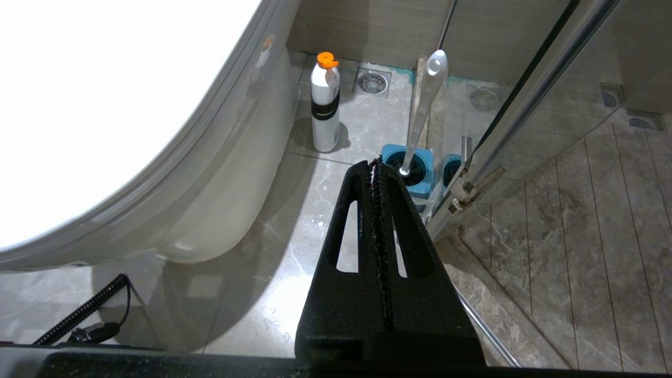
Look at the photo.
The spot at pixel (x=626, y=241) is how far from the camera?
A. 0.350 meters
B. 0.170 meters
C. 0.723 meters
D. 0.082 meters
C
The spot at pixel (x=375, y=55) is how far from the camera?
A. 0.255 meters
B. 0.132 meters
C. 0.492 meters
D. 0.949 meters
D
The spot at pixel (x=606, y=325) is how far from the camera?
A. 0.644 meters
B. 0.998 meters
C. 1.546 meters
A
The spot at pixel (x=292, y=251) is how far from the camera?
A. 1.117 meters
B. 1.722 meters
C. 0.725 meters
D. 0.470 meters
C
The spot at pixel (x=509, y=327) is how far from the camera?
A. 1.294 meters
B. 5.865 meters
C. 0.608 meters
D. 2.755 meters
C
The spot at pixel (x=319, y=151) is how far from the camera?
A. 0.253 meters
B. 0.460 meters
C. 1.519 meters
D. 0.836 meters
D
